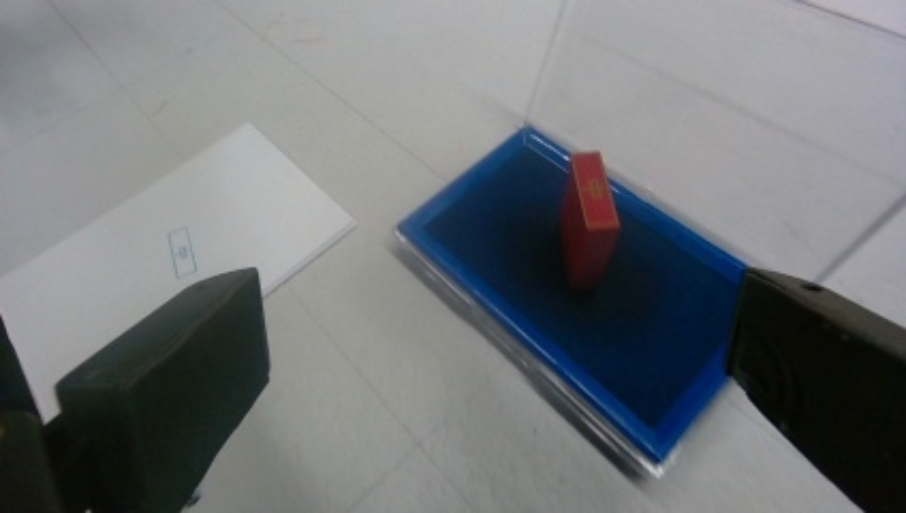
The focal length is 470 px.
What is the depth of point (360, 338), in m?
0.194
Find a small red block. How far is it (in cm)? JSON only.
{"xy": [590, 223], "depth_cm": 14.3}
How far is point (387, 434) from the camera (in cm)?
17.3
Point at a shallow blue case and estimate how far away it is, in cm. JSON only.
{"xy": [618, 347], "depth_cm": 16.6}
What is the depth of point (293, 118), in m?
0.270
